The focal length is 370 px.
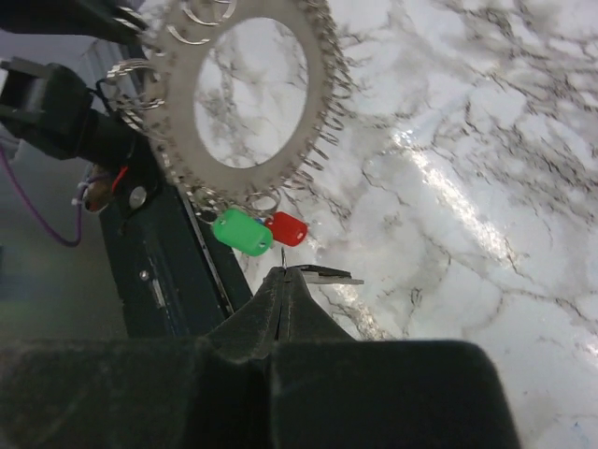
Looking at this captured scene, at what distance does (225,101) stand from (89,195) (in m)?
0.26

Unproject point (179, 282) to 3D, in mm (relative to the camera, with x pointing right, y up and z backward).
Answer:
(-129, -60, -389)

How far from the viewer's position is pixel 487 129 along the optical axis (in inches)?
10.87

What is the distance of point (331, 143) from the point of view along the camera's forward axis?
0.34 metres

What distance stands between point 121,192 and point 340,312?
339 millimetres

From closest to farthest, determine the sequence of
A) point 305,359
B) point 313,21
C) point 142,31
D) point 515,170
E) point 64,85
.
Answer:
1. point 305,359
2. point 142,31
3. point 313,21
4. point 515,170
5. point 64,85

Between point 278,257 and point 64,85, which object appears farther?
point 64,85

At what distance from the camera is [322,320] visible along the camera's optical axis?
90mm

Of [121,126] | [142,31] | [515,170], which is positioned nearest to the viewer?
[142,31]

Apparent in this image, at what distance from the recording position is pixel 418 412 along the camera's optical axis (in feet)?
0.10

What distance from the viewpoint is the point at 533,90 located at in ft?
0.88

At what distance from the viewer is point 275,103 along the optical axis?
1.281ft

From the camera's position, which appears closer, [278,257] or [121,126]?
[278,257]

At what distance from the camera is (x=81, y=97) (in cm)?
39.9

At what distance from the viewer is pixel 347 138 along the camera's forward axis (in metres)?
0.34

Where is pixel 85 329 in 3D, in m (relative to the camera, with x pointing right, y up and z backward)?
(-0.266, -0.127, -0.446)

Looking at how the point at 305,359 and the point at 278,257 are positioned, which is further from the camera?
the point at 278,257

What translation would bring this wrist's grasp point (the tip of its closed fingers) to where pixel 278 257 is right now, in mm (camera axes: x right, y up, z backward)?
(-15, -9, -189)

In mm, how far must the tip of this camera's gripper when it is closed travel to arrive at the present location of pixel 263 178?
117

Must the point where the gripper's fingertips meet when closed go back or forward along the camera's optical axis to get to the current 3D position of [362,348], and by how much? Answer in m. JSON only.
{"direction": "back", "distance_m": 0.116}

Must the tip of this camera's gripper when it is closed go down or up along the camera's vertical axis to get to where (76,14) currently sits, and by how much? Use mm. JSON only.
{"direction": "up", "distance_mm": 107}

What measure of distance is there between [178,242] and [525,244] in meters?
0.33

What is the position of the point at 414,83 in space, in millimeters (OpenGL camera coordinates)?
(98, 123, -316)

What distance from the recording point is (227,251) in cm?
37.0

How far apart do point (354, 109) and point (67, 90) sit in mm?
305

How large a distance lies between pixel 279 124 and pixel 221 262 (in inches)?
6.00

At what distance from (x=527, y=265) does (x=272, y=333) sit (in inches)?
8.80
